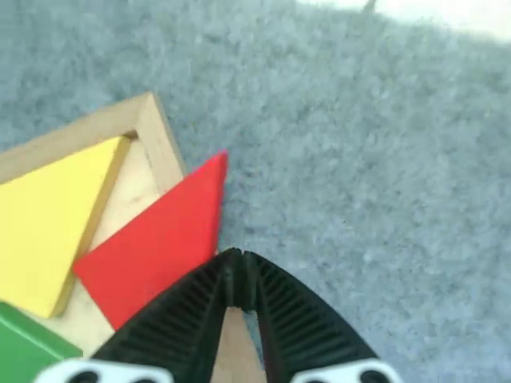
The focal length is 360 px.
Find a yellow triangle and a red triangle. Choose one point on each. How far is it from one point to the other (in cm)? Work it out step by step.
Yellow triangle: pixel (52, 207), depth: about 12.2 cm
Red triangle: pixel (171, 238), depth: about 11.8 cm
Difference across the image: about 4.2 cm
Depth difference = 12.2 - 11.8 = 0.4 cm
Distance = sqrt(difference across the image^2 + depth difference^2) = sqrt(4.2^2 + 0.4^2) = 4.2 cm
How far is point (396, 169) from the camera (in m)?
0.126
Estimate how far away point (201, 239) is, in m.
0.116
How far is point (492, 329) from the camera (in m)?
0.130
